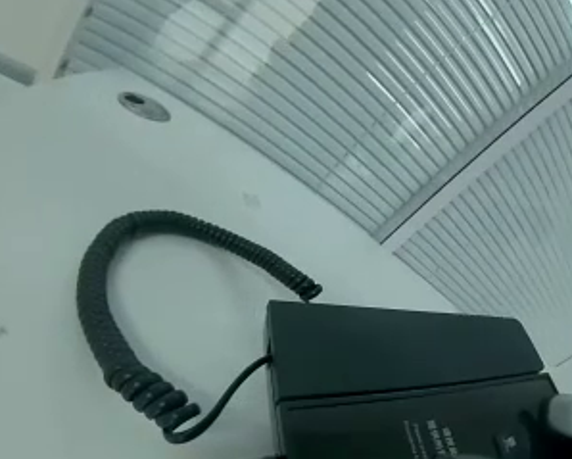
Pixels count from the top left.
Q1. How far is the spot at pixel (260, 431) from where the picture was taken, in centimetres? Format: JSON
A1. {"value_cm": 13.3}

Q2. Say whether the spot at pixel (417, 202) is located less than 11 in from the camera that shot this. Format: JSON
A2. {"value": false}

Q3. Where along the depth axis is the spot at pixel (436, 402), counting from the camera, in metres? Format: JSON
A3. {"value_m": 0.091}

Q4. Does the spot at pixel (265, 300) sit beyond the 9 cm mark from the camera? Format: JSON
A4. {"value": true}

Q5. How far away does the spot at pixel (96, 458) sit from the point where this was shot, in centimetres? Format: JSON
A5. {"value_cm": 8.6}

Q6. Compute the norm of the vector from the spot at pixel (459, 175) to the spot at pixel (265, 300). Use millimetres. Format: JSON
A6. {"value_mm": 426}

